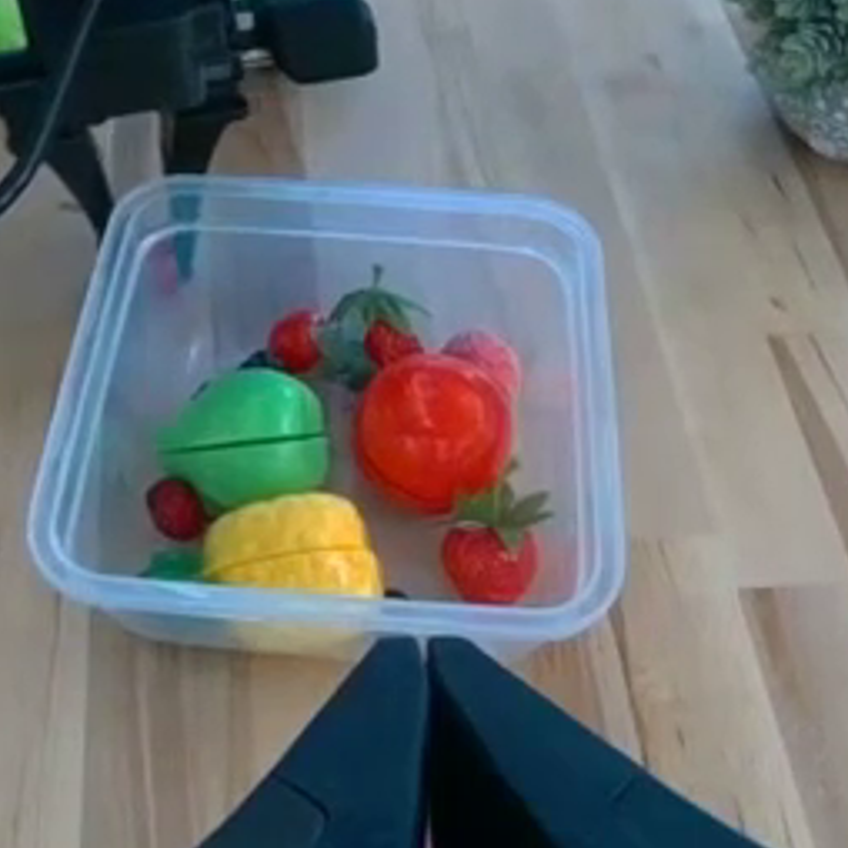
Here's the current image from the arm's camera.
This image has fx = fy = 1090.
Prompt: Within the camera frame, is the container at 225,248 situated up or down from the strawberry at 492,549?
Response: Up.

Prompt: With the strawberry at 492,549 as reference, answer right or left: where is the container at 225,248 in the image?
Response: Left.

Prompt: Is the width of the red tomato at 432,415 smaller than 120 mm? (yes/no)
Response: Yes.

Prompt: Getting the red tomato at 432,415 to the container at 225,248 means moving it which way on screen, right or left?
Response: Left.

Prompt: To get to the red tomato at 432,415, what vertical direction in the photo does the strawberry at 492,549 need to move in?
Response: Up.

